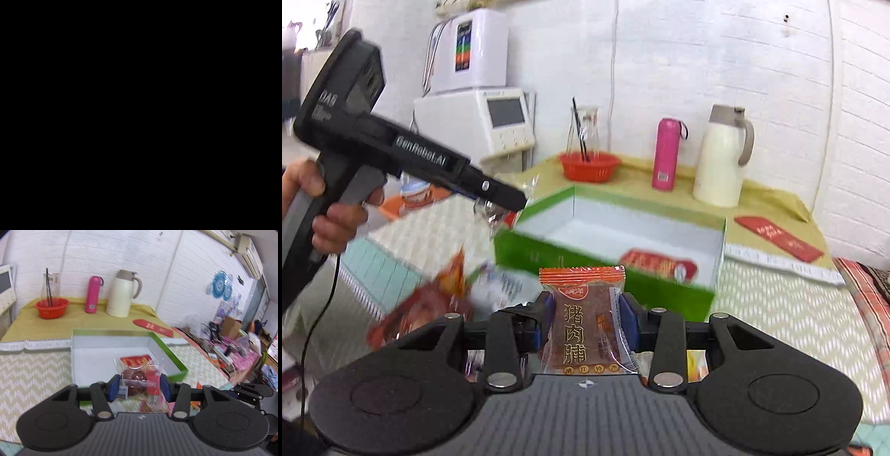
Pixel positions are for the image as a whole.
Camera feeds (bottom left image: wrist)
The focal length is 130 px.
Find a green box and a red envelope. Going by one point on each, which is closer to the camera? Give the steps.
Green box: pixel (167, 352), depth ≈ 40.2 cm
Red envelope: pixel (154, 327), depth ≈ 69.1 cm
Depths: 40.2 < 69.1
Answer: green box
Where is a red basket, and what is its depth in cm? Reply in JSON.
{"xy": [52, 307], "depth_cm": 43.8}
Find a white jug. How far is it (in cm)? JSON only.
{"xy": [122, 293], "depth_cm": 63.0}
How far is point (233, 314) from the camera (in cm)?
151.8
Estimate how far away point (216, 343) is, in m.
1.022
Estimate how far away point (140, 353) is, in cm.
45.6
